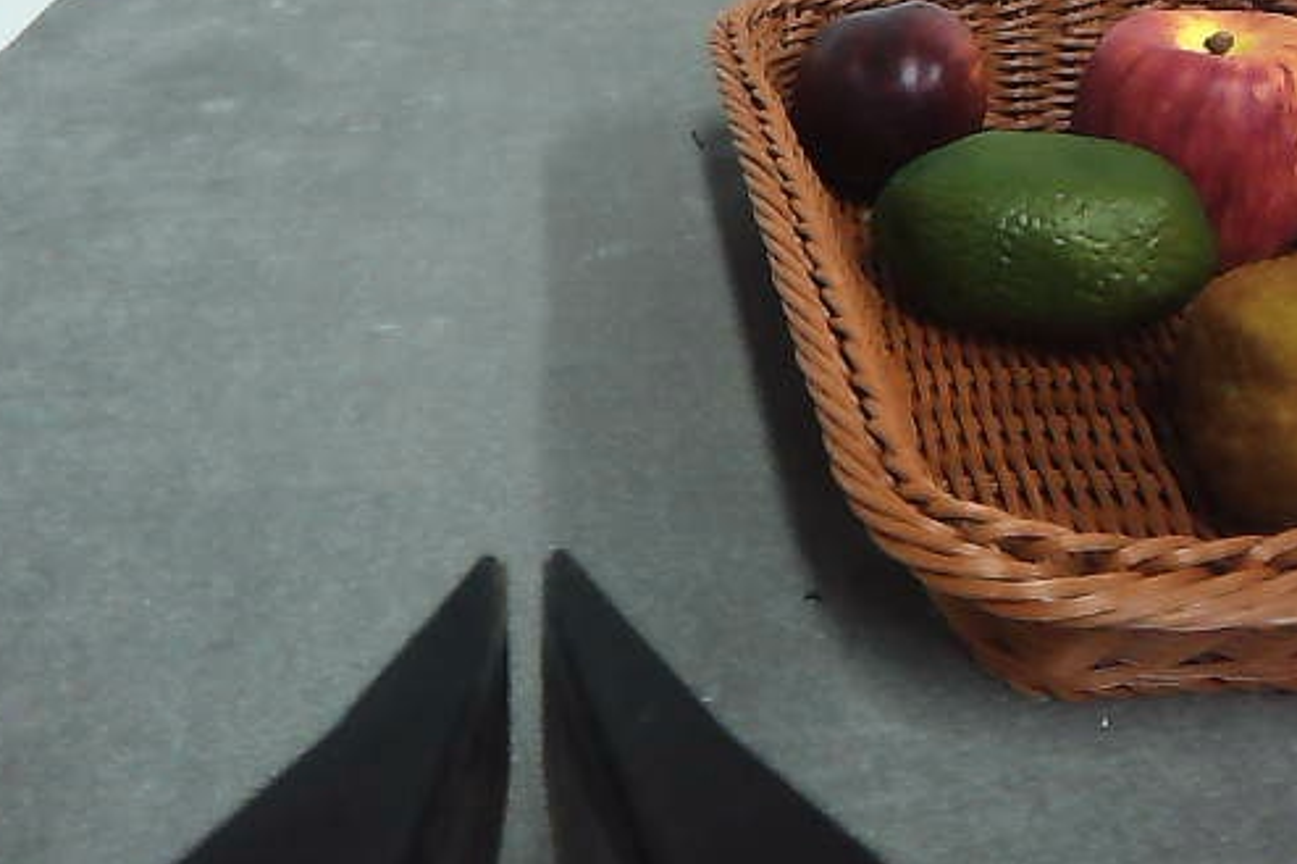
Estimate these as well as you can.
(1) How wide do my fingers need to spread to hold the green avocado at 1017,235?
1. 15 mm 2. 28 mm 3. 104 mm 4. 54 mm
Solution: 4.
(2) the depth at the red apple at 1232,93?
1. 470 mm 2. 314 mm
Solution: 2.
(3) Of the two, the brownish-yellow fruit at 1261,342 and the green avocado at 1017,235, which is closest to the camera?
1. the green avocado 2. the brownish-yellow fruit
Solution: 2.
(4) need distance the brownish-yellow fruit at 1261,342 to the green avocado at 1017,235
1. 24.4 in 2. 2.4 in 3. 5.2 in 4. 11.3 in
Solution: 2.
